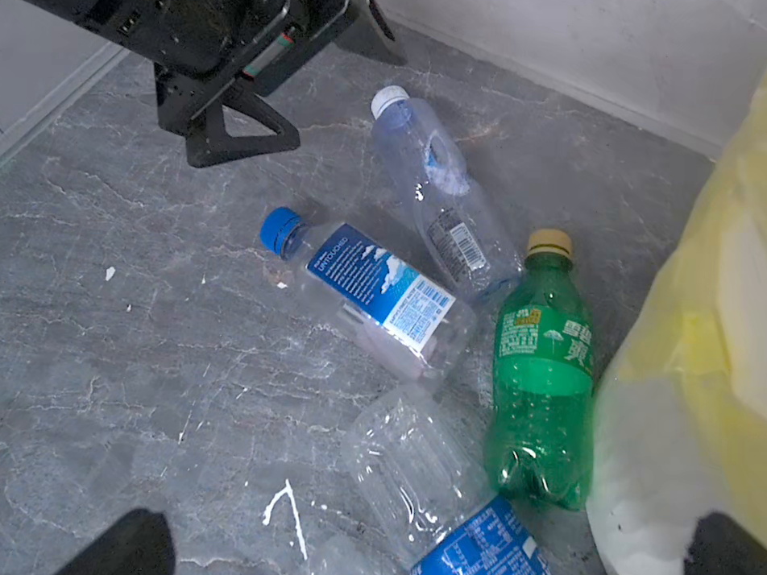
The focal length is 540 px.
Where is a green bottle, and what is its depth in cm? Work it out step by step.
Position in the image: (541, 425)
Opposite edges: (534, 499), (560, 231)
Size in pixels = √((560 − 534)² + (499 − 231)²) = 269 px
Physical size ≈ 16.0 cm
Distance = focal length × physical size / size in pixels = 540 × 16.0 / 269 = 32.1 cm
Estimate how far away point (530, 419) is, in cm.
30.0
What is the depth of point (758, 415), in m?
0.126
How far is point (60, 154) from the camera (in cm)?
45.8
